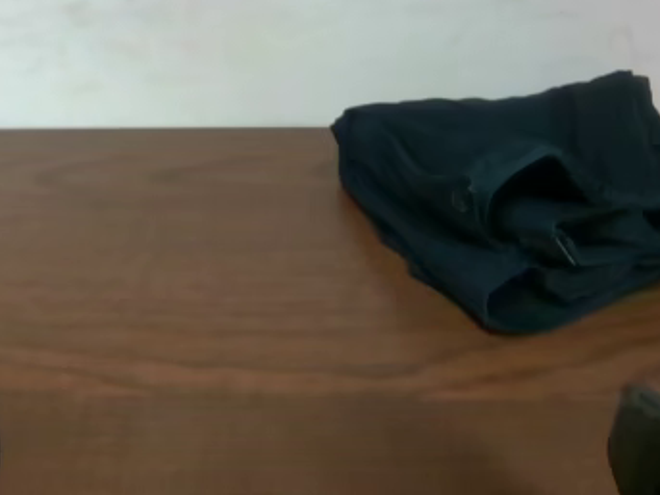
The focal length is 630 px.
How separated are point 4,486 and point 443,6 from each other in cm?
49.1

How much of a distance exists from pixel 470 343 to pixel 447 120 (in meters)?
0.18

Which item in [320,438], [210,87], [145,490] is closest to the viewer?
[145,490]

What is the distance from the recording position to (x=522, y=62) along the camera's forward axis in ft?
1.91

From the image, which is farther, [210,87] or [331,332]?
[210,87]

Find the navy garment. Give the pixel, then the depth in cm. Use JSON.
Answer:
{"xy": [564, 197], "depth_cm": 38.5}

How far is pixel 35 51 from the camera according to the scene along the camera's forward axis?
0.57 m

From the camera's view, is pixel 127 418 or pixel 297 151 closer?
pixel 127 418

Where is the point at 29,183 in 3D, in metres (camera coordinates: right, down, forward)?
(-0.258, -0.054, 0.519)

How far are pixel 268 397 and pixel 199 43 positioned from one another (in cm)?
37.2

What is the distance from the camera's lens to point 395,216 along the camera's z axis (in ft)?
1.38

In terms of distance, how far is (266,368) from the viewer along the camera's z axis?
34.5 cm

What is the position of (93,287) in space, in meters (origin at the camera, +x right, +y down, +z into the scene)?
(-0.155, 0.026, 0.401)

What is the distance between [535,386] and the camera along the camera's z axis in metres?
0.34

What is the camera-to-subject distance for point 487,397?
33.0 cm

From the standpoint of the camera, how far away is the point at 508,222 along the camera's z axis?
1.229 feet

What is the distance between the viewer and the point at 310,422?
315 millimetres

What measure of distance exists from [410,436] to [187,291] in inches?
6.70
